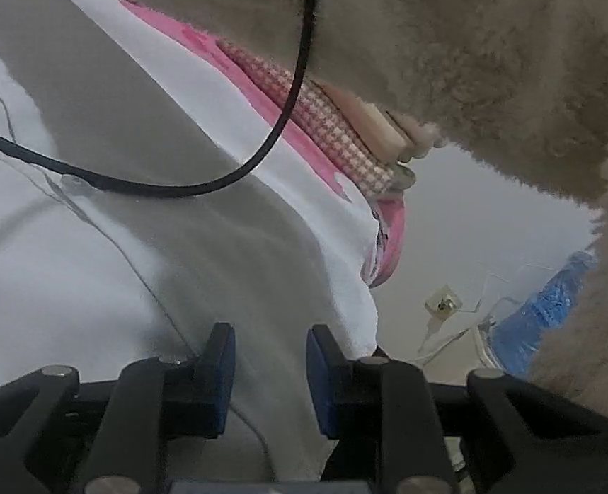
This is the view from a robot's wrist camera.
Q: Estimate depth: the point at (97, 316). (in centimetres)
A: Roughly 12.6 centimetres.
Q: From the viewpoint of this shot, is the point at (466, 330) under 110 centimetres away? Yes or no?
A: no
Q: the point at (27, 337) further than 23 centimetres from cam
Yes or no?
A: no
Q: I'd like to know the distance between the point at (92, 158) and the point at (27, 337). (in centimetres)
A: It's about 8.9 centimetres.
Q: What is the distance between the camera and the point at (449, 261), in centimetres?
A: The depth is 152.4 centimetres.
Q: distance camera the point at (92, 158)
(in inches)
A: 6.9 inches or so.
